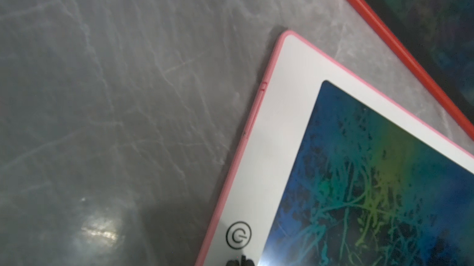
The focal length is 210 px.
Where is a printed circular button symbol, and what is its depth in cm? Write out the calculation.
Pixel: (238, 236)
Edges: (238, 221), (238, 248)
Size in pixels = 248 - 221 = 27 px
Real size ≈ 1.2 cm
Distance = focal length * real size / size in pixels = 210 * 1.2 / 27 = 9.3 cm
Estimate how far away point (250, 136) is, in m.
0.098
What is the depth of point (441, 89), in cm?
13.3
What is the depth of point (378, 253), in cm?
12.4
